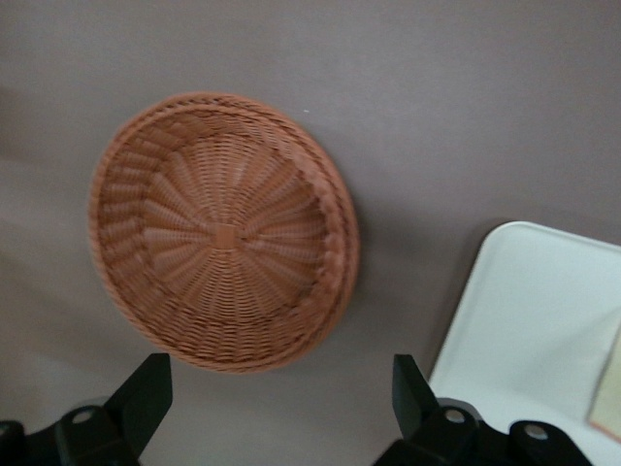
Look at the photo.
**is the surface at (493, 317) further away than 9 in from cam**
Yes

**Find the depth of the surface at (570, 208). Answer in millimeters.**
Roughly 363 mm

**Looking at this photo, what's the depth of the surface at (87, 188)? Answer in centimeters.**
Roughly 45.6 cm

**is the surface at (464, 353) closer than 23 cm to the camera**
No

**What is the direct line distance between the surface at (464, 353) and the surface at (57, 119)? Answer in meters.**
Roughly 0.541 m

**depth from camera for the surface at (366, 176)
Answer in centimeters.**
Roughly 39.1 cm

